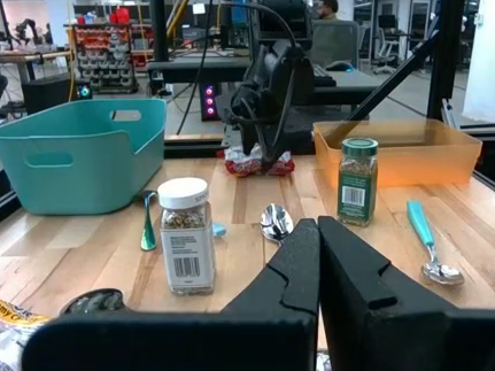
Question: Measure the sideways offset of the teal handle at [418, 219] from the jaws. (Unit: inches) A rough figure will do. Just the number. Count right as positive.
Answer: +6

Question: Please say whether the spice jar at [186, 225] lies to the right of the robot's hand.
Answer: no

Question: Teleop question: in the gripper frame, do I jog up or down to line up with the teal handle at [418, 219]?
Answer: down

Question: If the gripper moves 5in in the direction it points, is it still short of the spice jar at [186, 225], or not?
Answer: yes

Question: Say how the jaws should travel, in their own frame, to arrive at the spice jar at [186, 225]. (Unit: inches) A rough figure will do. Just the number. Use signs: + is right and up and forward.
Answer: (-4, -4, +8)

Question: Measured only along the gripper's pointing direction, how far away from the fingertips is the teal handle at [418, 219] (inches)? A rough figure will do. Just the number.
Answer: 13

